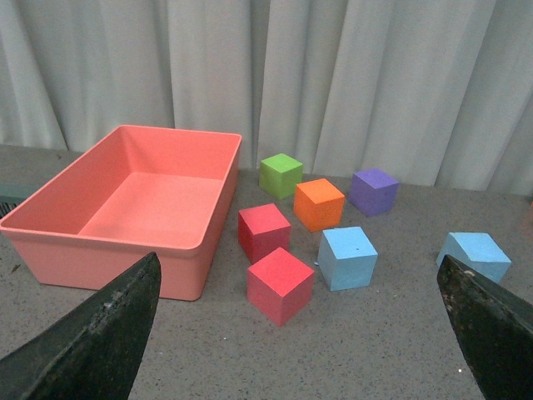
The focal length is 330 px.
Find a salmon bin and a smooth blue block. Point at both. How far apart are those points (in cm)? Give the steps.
Salmon bin: pixel (151, 189), depth: about 64.2 cm
Smooth blue block: pixel (346, 253), depth: about 43.2 cm
Gap in the image plane: about 34.0 cm
Depth gap = 64.2 - 43.2 = 21.0 cm
Total distance = sqrt(gap in the image plane^2 + depth gap^2) = sqrt(34.0^2 + 21.0^2) = 40.0 cm
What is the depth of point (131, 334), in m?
0.082
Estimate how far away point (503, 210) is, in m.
0.655
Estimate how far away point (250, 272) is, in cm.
40.2
